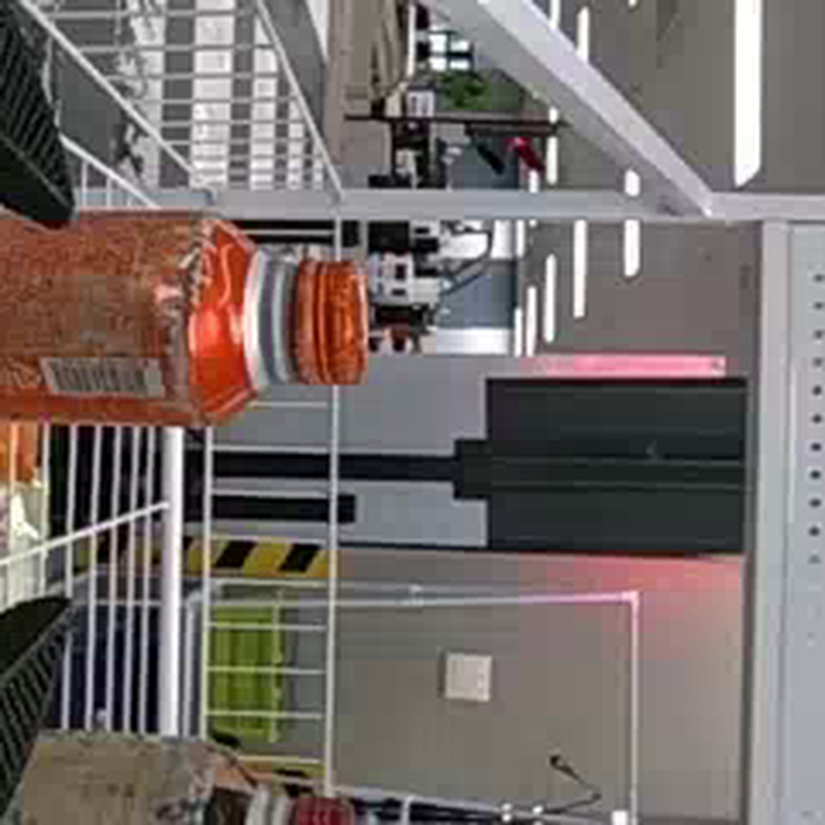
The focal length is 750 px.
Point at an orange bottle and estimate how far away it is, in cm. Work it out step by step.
Position in the image: (80, 317)
Opposite edges: (128, 211), (128, 424)
Apparent span = 424 − 211 = 213 px
Physical span ≈ 6.2 cm
Distance from the camera = focal length × physical span ÷ apparent span = 750 × 6.2 ÷ 213 = 21.8 cm
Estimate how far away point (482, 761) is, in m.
2.050
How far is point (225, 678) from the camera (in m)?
1.799
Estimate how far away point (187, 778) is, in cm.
22.2
